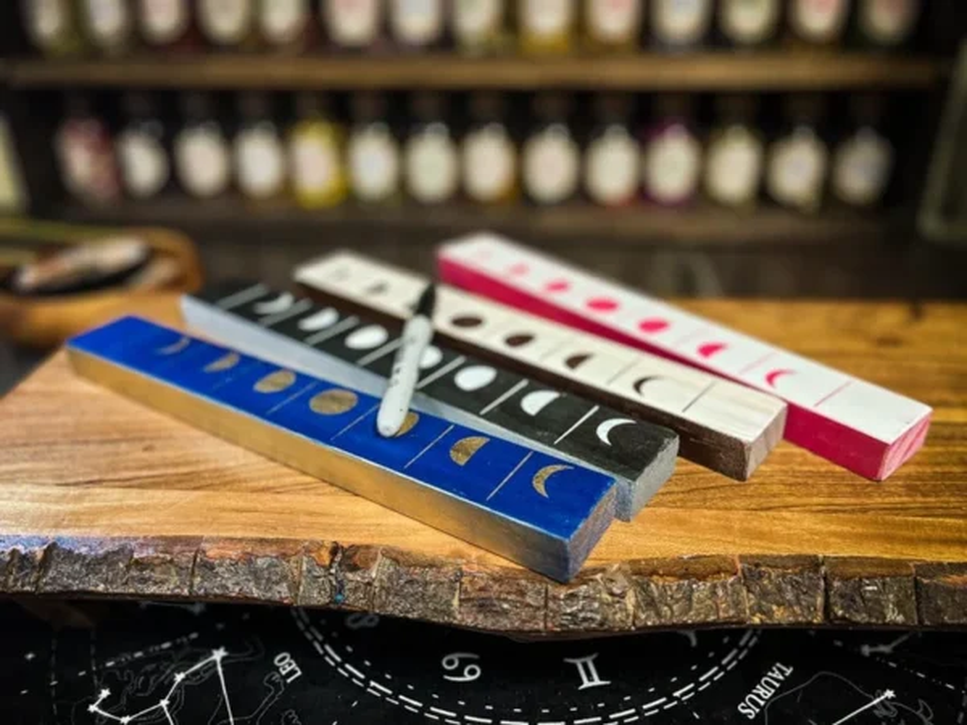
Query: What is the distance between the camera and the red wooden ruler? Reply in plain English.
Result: The red wooden ruler lies at roughly 81.3 cm from the camera.
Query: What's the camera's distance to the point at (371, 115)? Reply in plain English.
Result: From the lens, the point at (371, 115) is about 119.4 cm away.
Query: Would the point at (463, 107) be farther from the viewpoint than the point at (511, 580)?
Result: yes
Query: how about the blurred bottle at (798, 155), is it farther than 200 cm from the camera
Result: no
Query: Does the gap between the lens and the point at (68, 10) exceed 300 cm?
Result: no
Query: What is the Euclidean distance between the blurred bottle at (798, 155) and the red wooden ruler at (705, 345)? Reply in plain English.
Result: Taking depth into account, the blurred bottle at (798, 155) and the red wooden ruler at (705, 345) are 41.3 cm apart.
